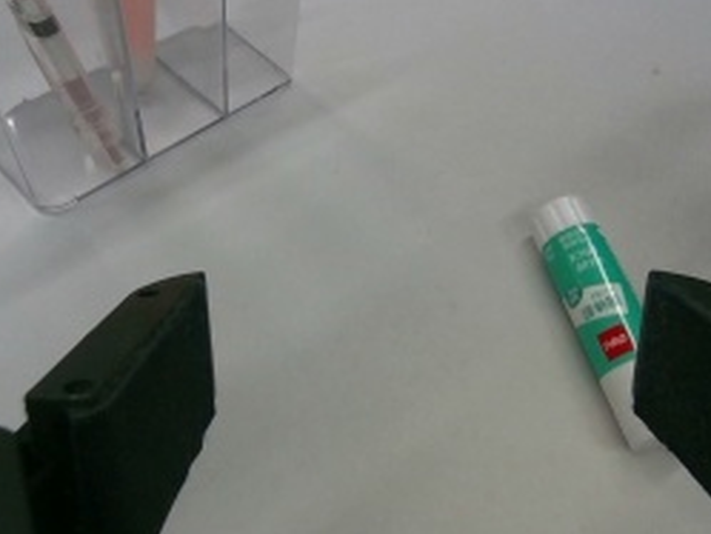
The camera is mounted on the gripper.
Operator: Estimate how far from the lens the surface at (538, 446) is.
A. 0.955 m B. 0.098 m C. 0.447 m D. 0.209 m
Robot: D
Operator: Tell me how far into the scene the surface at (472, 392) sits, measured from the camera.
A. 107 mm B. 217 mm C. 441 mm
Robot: B
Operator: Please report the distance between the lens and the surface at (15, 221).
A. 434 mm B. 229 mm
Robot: B
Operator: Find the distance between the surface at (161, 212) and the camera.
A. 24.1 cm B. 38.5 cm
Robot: A
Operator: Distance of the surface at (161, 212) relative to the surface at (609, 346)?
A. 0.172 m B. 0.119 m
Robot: A
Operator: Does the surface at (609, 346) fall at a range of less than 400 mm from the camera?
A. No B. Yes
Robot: B
